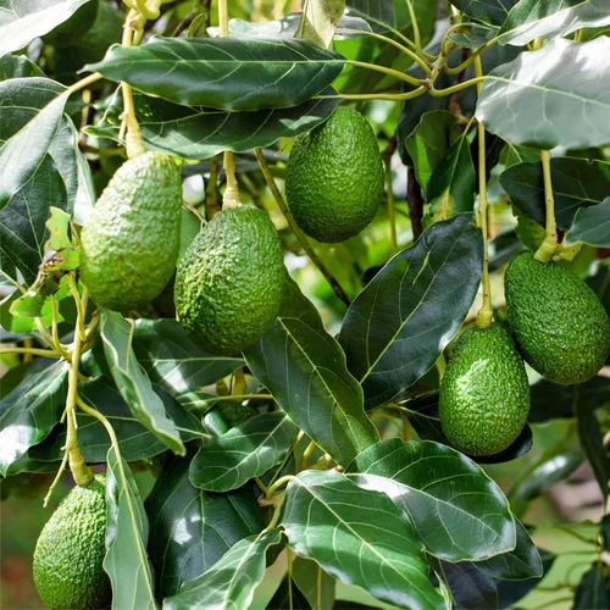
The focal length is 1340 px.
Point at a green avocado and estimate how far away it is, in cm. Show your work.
Location: (133, 233)
Endpoints: (111, 308), (157, 153)
Apparent span = sqrt((157 - 111)^2 + (308 - 153)^2) = 162 px
Real span ≈ 9.4 cm
Depth = focal length * real span / apparent span = 1340 * 9.4 / 162 = 77.8 cm
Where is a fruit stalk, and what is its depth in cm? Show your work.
Location: (482, 214)
Endpoints: (480, 57), (487, 326)
Apparent span = sqrt((487 - 480)^2 + (326 - 57)^2) = 269 px
Real span ≈ 18.9 cm
Depth = focal length * real span / apparent span = 1340 * 18.9 / 269 = 94.1 cm
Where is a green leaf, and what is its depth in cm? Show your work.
Location: (225, 70)
Endpoints: (86, 67), (339, 72)
Apparent span = sqrt((339 - 86)^2 + (72 - 67)^2) = 253 px
Real span ≈ 15.7 cm
Depth = focal length * real span / apparent span = 1340 * 15.7 / 253 = 83.2 cm
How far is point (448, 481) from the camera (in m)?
0.856
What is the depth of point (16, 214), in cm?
93.5
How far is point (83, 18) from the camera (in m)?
1.156
